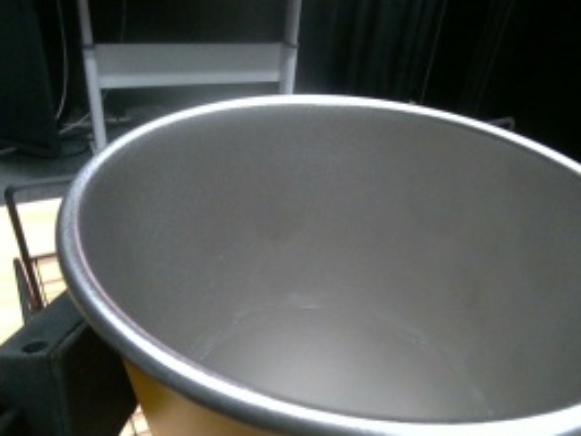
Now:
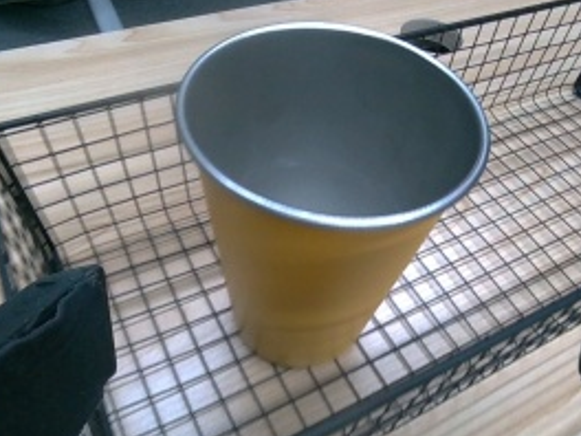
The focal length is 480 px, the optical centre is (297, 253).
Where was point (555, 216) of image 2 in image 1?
hidden
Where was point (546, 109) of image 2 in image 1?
hidden
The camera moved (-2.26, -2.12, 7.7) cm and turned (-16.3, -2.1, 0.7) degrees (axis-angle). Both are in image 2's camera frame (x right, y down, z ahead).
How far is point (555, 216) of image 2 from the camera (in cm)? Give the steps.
Match in image 1: hidden, so can't triangulate
Depth ≈ 26.9 cm
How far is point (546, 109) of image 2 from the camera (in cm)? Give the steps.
Match in image 1: hidden, so can't triangulate
Depth ≈ 32.8 cm
